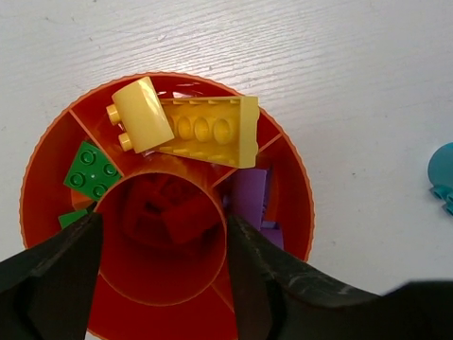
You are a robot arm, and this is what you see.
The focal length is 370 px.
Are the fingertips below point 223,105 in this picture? yes
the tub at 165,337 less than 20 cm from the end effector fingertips yes
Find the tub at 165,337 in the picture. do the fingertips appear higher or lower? higher
